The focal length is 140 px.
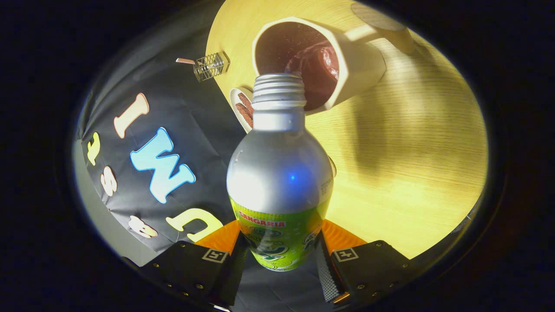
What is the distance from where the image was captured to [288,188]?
66 mm

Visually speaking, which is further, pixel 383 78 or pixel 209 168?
pixel 209 168

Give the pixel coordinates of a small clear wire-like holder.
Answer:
(211, 66)

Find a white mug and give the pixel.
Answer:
(360, 61)

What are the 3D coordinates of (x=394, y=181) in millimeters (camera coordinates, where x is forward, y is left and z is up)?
(175, -184, -37)

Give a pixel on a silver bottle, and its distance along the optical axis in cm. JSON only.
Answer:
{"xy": [279, 169], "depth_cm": 6.6}

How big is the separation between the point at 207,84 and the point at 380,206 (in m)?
0.84

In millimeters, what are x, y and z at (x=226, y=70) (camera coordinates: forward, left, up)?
(350, 181, 347)

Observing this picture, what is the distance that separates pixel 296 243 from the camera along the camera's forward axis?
3.42 inches

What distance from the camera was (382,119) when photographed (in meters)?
0.14

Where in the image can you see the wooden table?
[412,151]

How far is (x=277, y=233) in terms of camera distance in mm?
77

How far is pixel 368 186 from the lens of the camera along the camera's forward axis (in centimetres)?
23.4

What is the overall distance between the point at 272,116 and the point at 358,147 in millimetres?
184

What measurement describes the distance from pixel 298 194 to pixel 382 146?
0.17 metres

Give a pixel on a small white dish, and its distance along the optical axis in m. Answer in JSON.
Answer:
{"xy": [242, 108], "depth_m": 0.397}

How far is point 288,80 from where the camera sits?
63 mm

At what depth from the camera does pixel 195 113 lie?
53.2 centimetres

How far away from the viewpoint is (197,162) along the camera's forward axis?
22.36 inches

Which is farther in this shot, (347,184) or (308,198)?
(347,184)

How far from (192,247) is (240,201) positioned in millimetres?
59

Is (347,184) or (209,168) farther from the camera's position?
(209,168)
